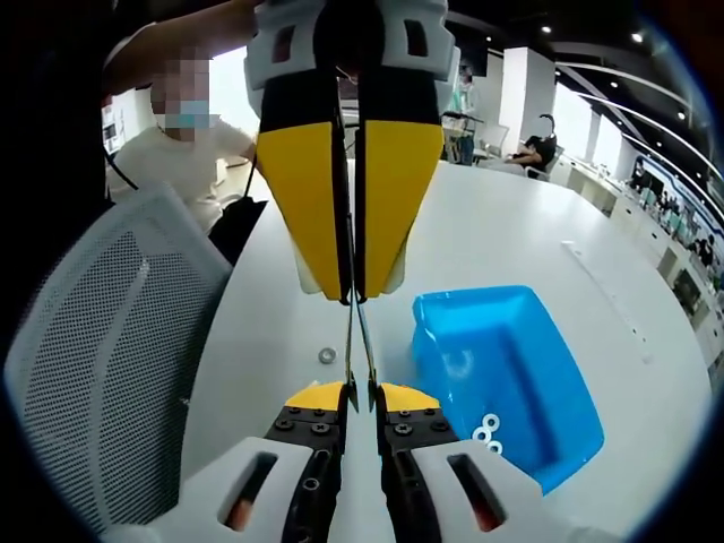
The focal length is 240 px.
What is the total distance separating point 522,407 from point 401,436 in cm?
16.0

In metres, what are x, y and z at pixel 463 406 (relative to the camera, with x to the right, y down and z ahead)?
(0.077, 0.102, 0.156)

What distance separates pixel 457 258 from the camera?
301 millimetres

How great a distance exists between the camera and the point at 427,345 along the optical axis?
15.8 centimetres

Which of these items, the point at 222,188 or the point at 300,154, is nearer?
the point at 300,154

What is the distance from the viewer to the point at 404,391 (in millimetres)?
94

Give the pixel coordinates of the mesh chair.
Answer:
(102,362)

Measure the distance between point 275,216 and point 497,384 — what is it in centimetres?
39.5

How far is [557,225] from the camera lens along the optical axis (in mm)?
415

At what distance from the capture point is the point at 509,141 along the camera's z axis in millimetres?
2795

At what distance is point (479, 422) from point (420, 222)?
303 millimetres

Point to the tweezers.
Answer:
(365,338)

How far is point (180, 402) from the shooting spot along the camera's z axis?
16.0 cm

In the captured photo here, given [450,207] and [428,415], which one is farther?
[450,207]

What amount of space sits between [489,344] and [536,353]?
0.162 feet

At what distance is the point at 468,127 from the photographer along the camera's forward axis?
1818 mm

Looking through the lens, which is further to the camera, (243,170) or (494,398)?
(243,170)

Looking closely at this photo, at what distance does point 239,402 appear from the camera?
0.510 feet

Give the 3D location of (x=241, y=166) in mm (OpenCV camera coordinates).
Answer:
(-2043, -1819, 3284)
